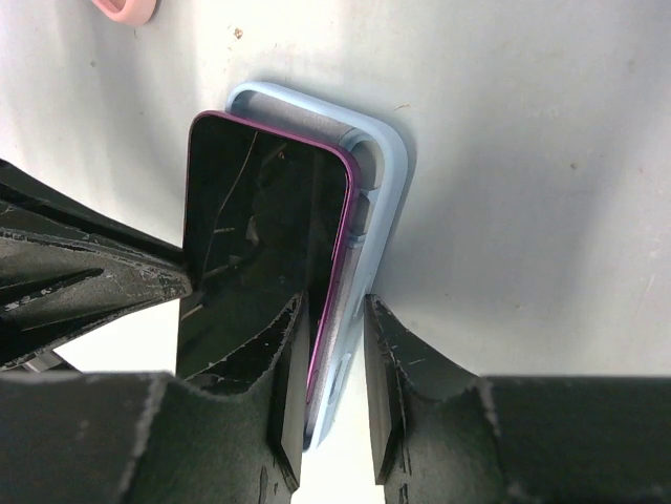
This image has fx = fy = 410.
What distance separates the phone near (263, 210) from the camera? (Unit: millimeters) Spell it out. One hundred forty-eight millimetres
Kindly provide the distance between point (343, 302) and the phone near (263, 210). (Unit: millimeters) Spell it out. Forty-four millimetres
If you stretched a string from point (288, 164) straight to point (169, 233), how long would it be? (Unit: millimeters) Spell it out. One hundred five millimetres
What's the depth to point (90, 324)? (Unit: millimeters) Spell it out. One hundred sixty-four millimetres
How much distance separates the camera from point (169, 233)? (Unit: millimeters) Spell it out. Two hundred eleven millimetres
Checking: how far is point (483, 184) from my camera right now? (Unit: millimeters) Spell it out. One hundred nineteen millimetres
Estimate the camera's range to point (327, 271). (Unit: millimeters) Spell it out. One hundred forty millimetres
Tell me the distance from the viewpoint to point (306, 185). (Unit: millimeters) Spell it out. One hundred thirty-five millimetres
